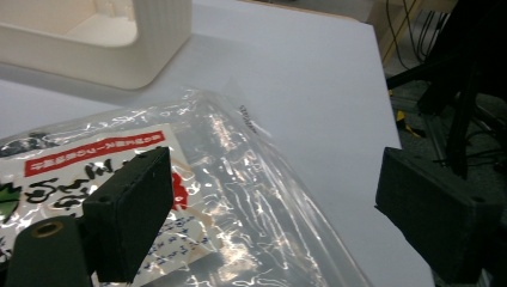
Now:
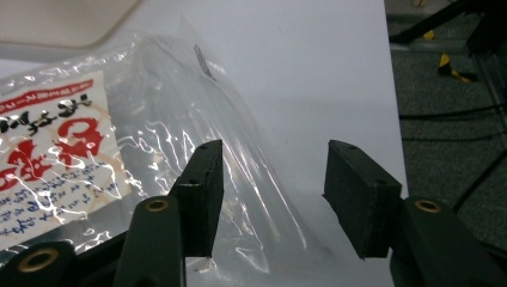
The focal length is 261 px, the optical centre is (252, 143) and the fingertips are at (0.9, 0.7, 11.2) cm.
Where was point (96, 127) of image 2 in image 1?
[180, 182]
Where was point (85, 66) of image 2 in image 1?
[151, 116]
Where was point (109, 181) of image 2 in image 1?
[202, 235]
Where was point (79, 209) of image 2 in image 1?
[179, 260]
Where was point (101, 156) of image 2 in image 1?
[190, 210]
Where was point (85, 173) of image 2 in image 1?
[178, 226]
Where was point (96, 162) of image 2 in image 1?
[186, 215]
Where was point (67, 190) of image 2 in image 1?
[165, 241]
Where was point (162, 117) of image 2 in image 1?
[234, 177]
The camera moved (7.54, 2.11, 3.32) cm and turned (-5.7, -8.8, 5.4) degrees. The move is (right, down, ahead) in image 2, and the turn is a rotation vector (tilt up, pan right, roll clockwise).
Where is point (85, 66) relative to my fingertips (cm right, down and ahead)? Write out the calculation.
Same point in image 1: (151, 116)
Lens distortion: small
Without the rotation = (151, 116) rotated by (5.7, 8.8, -5.4) degrees = (191, 99)
Parallax in x = 191 - 85 = 106 px
Pixels from centre = 191 - 252 = -61 px
Depth = (focal length * move right - pixels from centre * move ahead) / parallax = (261 * 7.54 - (-61) * 3.32) / 106 = (1967.94 - (-202.52)) / 106 = 2170.46 / 106 = 20.5 cm
Right of the camera ~ -13.3 cm
Down from the camera ~ -6.1 cm
Offset = (right, down, depth) - fingertips = (-13.3, -6.1, 20.5) - (0.9, 0.7, 11.2) = (-14.2, -6.8, 9.3) cm
Would closing now pinch that exact spot? no
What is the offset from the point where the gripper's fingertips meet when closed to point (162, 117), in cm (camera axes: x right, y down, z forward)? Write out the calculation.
Same point in image 1: (234, 177)
Lens distortion: small
Without the rotation = (234, 177) rotated by (5.7, 8.8, -5.4) degrees = (276, 151)
Parallax in x = 276 - 162 = 114 px
Pixels from centre = 276 - 252 = 24 px
Depth = (focal length * move right - pixels from centre * move ahead) / parallax = (261 * 7.54 - 24 * 3.32) / 114 = (1967.94 - 79.68) / 114 = 1888.26 / 114 = 16.6 cm
Right of the camera = (x - centre x) * depth / focal length = (162 - 252) * 16.6 / 261 = -5.7 cm
Down from the camera = (y - centre y) * depth / focal length = (117 - 143) * 16.6 / 261 = -1.7 cm
Offset = (right, down, depth) - fingertips = (-5.7, -1.7, 16.6) - (0.9, 0.7, 11.2) = (-6.6, -2.4, 5.4) cm
Would closing now pinch that exact spot? no
